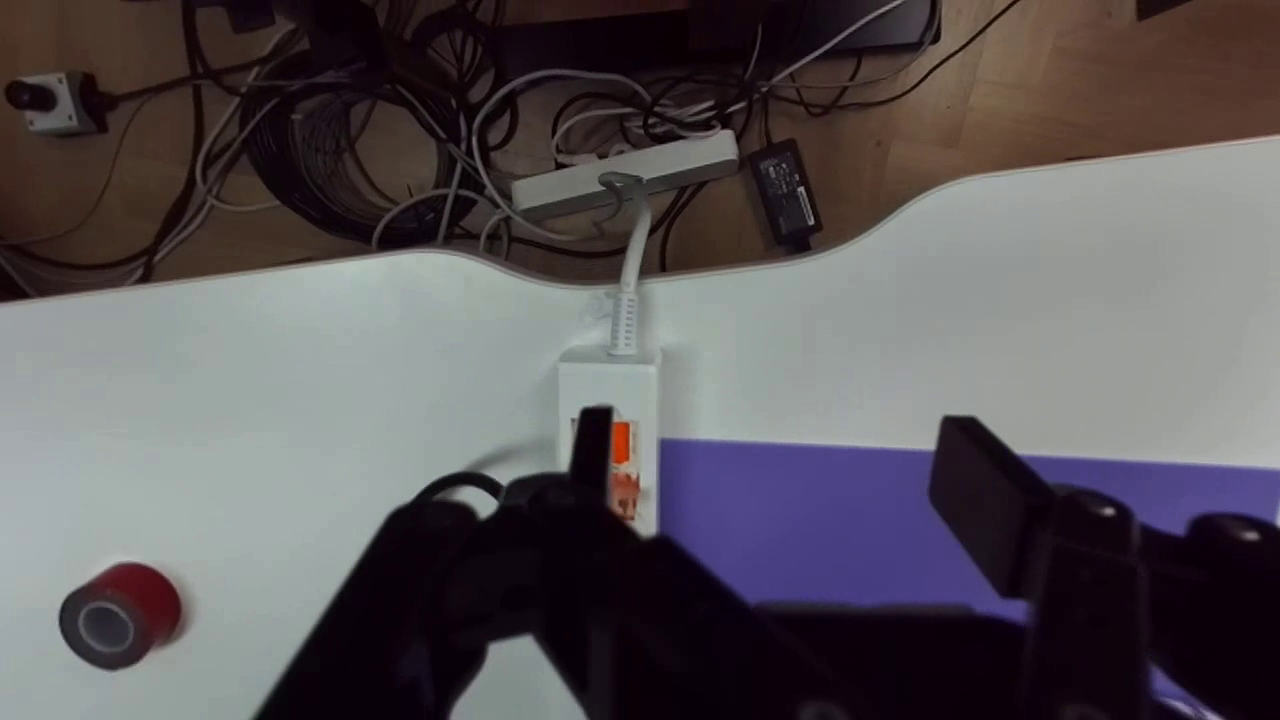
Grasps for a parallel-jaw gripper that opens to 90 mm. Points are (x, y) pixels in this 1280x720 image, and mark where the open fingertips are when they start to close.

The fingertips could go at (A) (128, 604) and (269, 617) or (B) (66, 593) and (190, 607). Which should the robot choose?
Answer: B

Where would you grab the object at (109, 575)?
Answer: [[82, 561], [173, 657]]

